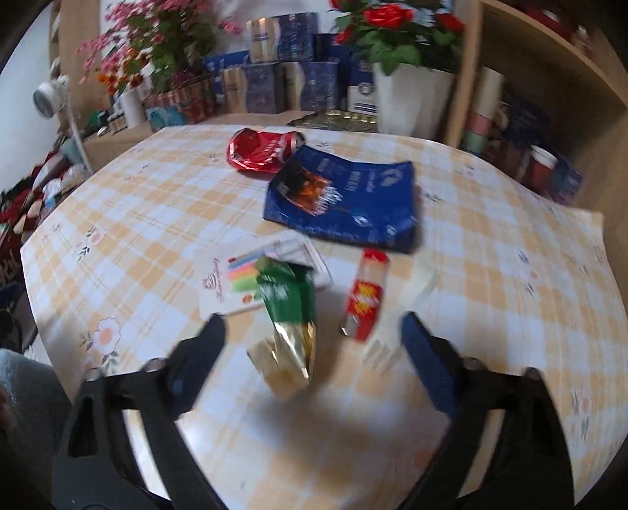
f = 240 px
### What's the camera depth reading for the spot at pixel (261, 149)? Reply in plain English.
The camera is 12.0 inches from the spot at pixel (261, 149).

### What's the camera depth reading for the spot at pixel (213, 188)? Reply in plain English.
The camera is 11.7 inches from the spot at pixel (213, 188).

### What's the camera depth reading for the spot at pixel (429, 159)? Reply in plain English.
The camera is 14.6 inches from the spot at pixel (429, 159).

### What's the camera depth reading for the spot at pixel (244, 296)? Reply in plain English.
The camera is 7.3 inches from the spot at pixel (244, 296).

